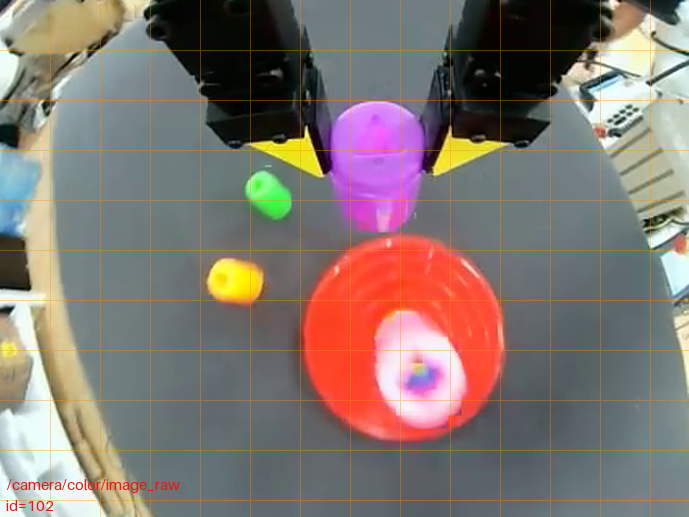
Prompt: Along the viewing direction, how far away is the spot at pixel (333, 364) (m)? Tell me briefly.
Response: 0.272 m, roughly.

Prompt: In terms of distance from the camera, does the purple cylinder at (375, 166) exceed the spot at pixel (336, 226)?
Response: no

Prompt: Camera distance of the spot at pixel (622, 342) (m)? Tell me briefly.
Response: Approximately 0.265 m.

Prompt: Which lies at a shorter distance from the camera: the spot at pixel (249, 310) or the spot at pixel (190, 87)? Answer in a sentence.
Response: The nearer one is the spot at pixel (249, 310).

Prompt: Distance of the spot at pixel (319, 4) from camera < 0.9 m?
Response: yes

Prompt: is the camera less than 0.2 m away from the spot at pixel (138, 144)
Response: no

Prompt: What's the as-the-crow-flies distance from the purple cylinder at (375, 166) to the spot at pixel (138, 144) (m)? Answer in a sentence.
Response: I get 0.383 m.

